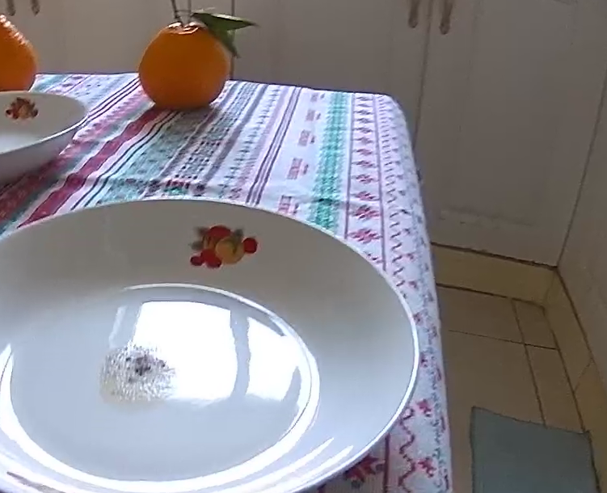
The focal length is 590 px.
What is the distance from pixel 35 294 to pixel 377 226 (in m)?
0.198

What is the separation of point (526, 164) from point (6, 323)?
3.886 ft

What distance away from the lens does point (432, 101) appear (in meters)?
1.192

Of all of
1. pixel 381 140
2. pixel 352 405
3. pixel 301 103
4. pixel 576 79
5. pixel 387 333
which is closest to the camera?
pixel 352 405

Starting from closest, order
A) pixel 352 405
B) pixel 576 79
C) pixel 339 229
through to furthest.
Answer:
pixel 352 405 < pixel 339 229 < pixel 576 79

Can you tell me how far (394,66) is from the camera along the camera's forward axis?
116.8 centimetres

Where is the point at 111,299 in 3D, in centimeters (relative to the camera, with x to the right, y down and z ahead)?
(-8.4, 2.2, 25.6)

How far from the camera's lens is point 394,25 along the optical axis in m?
1.127

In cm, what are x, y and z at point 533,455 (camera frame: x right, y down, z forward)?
(41.1, 33.6, 95.0)

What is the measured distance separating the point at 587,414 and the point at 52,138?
40.56 inches

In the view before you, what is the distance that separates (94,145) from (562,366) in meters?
1.069

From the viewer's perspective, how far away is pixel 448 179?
4.150 ft

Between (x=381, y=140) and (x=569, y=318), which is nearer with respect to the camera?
(x=381, y=140)

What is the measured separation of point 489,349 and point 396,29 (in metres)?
0.658

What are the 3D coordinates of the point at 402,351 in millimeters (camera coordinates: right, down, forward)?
(35, 35, 204)

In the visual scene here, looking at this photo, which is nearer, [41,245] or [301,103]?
[41,245]

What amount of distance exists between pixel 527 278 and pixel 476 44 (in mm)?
538

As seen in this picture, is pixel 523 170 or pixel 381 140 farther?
pixel 523 170

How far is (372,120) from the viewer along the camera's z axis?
55.7cm

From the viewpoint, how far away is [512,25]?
1.090 meters

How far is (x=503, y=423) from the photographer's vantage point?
101.2 cm

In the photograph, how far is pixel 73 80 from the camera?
0.625 m

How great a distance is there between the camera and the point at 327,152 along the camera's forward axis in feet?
1.540
